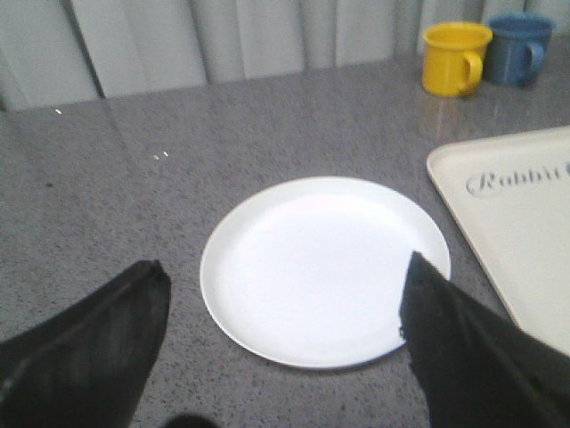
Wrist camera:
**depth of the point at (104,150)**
0.534 m

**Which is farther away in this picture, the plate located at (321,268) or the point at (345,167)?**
The point at (345,167)

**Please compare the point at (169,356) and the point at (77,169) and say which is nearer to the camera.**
The point at (169,356)

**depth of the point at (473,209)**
0.379 m

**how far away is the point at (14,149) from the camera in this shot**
0.559 m

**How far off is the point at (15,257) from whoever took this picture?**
0.404 m

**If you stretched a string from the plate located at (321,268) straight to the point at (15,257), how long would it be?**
0.281 m

